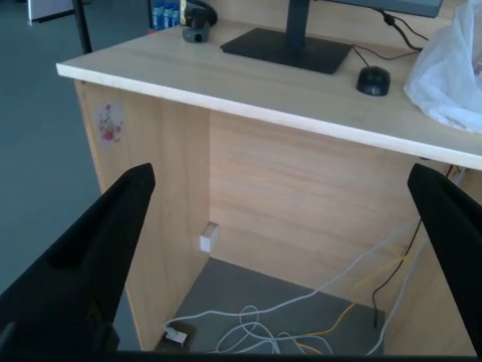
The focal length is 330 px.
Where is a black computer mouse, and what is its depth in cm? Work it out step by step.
Position in the image: (373, 84)
Endpoints: (358, 77), (389, 84)
Size in the image = sqrt((389 - 358)**2 + (84 - 77)**2) = 32 px
Real size ~ 4.9 cm
Depth = focal length * real size / size in the image = 330 * 4.9 / 32 = 50.5 cm
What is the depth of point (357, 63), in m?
0.665
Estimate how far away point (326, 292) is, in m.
1.353
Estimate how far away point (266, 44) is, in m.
0.673
